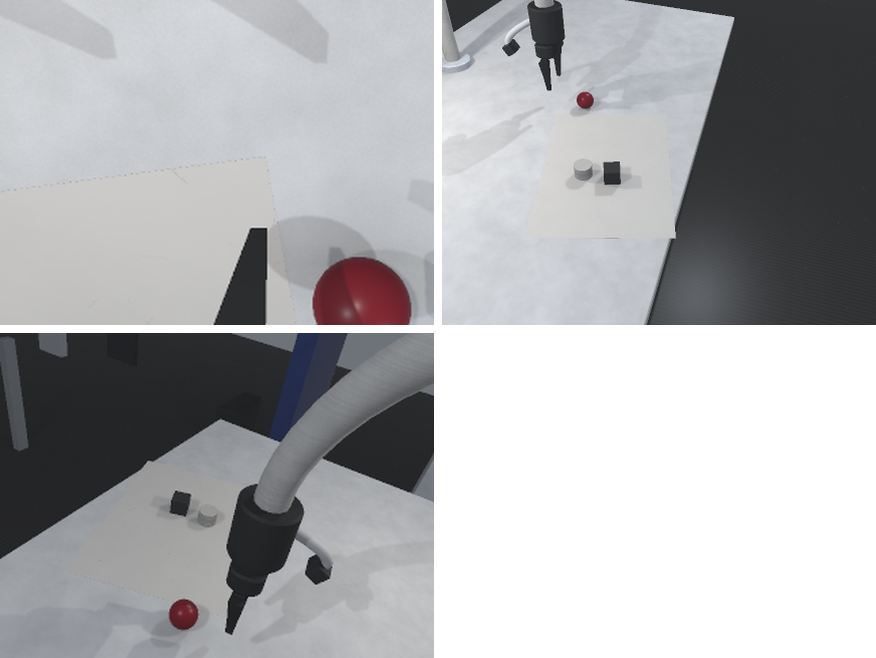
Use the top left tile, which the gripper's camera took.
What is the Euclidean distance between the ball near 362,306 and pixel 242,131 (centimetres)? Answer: 8.4 cm
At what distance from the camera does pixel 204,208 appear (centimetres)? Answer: 18.6 cm
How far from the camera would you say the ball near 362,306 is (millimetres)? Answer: 154 mm
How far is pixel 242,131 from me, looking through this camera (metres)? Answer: 0.166 m
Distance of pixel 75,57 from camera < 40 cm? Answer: Yes
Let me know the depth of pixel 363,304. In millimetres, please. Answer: 154 mm
